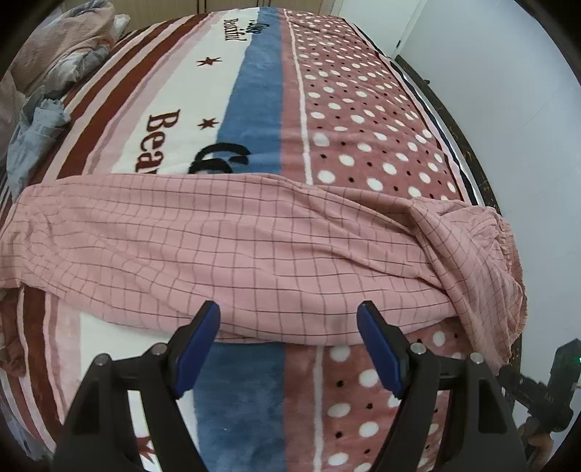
Does the blanket at pixel (254, 109) sit beyond the 13cm mark from the camera? Yes or no?
Yes

I'd like to know how much farther pixel (407, 170) is than the pants at pixel (254, 251) from where the camera is. In centimetres, please.
7.3

Along the optical axis, what's the offset from pixel (129, 285) to pixel (398, 194)? In centimetres, please.
9.2

Pixel (289, 65) — depth? In centimetres, please.
32.4

What's the z-distance of pixel (233, 141) from the camera? In centimetres, please.
24.0

